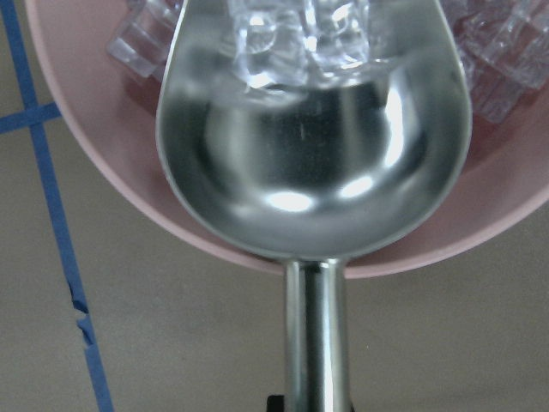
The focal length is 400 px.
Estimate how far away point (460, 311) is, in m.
0.215
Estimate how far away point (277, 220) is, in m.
0.123
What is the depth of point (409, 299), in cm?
21.8
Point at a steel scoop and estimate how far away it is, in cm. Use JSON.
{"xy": [313, 173], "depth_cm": 12.7}
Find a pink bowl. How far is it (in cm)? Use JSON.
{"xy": [107, 107], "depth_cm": 15.0}
